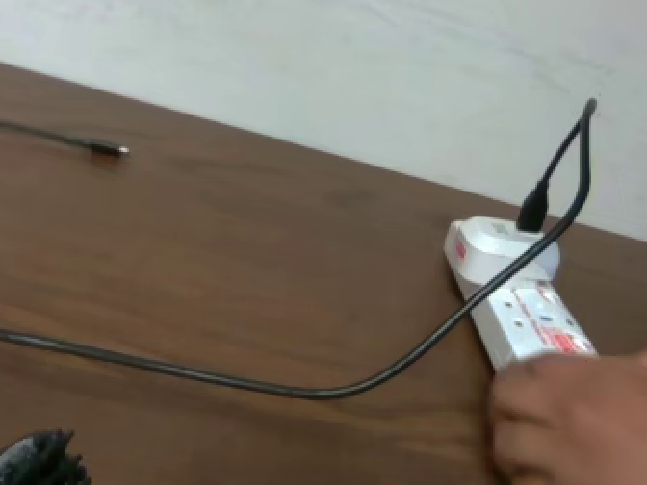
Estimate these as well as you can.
Query: The point at (418, 278) and the point at (149, 476): which of them is farther from the lens?
Result: the point at (418, 278)
Query: Is the point at (636, 89) further away from the camera than the point at (214, 335)? True or false?
Result: true
Query: Give me the depth of the point at (91, 47).
Result: roughly 0.590 m
Query: the camera and the point at (6, 141) less than 1 m apart? True or false?
Result: true
Query: For this image, determine the depth of the point at (316, 272).
Result: roughly 0.433 m
